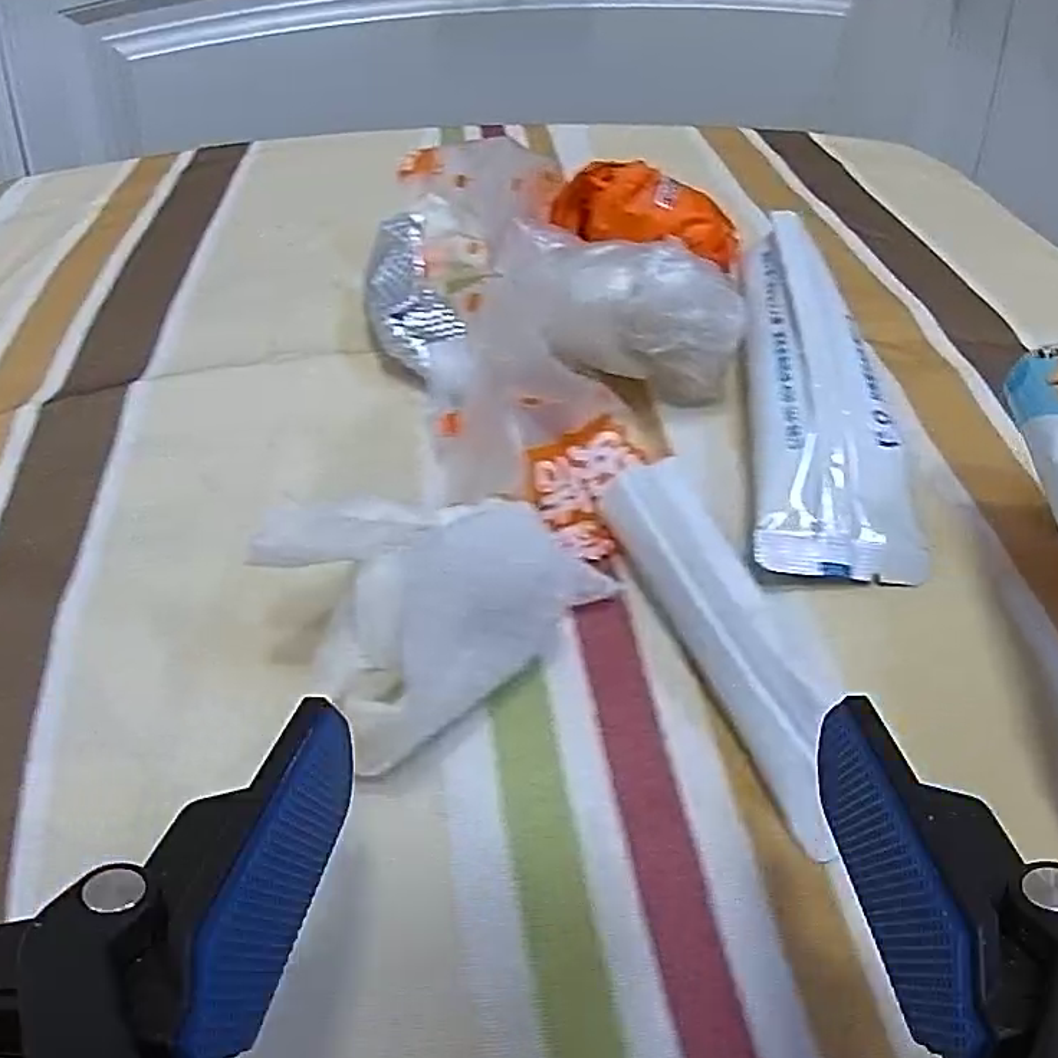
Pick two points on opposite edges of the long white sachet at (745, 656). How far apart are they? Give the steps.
Physical span ~ 1.9 cm
Opposite edges: (704, 682), (790, 630)
Span in pixels = sqrt((790 - 704)**2 + (682 - 630)**2) = 100 px
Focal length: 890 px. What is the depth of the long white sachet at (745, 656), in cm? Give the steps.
Distance from the camera = focal length * physical span / span in pixels = 890 * 1.9 / 100 = 16.9 cm
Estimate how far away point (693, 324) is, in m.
0.213
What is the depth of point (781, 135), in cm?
42.1
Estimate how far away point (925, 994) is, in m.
0.071
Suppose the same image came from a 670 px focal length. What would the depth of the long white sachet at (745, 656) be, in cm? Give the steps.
Distance from the camera = focal length * physical span / span in pixels = 670 * 1.9 / 100 = 12.7 cm
